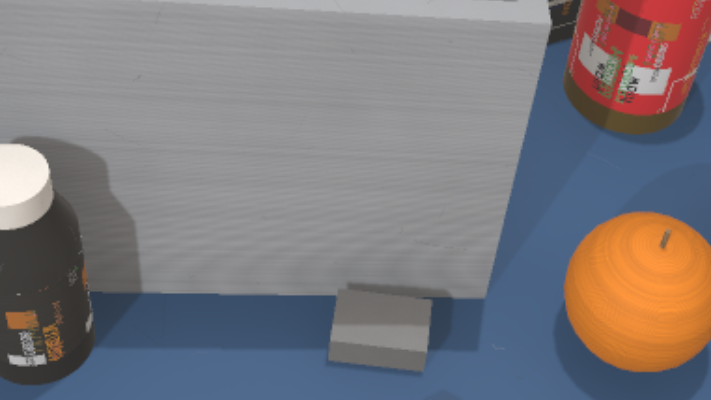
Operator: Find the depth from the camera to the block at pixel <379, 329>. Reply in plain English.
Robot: About 54.4 cm from the camera.
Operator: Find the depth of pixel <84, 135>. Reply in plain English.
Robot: About 49.0 cm from the camera.
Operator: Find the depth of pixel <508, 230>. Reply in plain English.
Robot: About 60.4 cm from the camera.
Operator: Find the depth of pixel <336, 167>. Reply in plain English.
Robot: About 50.6 cm from the camera.
